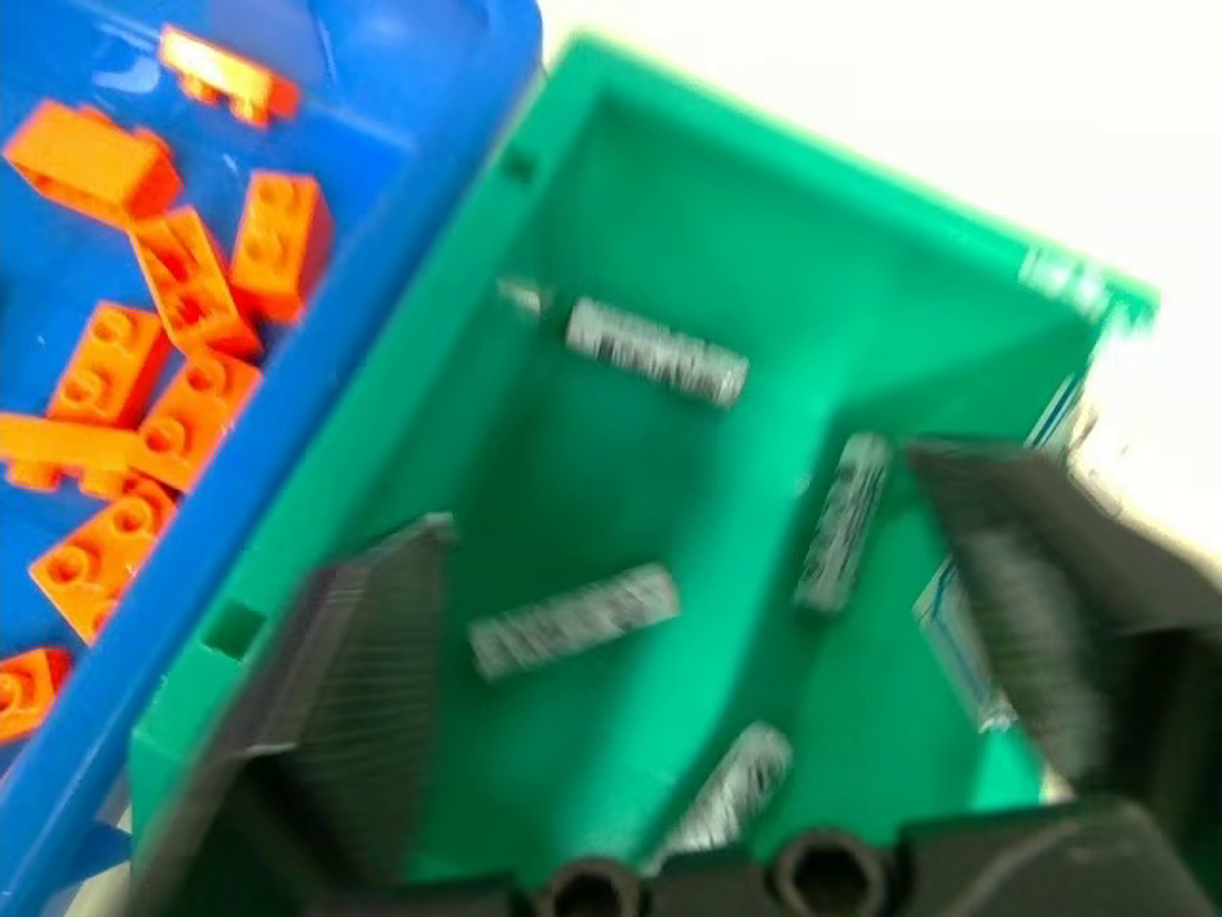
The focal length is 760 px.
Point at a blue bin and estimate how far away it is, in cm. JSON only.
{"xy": [350, 58], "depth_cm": 19.8}
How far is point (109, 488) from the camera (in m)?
0.17
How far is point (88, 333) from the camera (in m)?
0.18
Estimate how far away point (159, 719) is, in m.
0.10
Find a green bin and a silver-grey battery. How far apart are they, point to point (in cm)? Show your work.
Green bin: pixel (888, 314), depth ≈ 16.7 cm
Silver-grey battery: pixel (537, 635), depth ≈ 18.3 cm
Difference in the image plane ≈ 10.9 cm
Depth difference = 18.3 - 16.7 = 1.6 cm
Straight-line distance = sqrt(difference in the image plane^2 + depth difference^2) = sqrt(10.9^2 + 1.6^2) = 11.0 cm
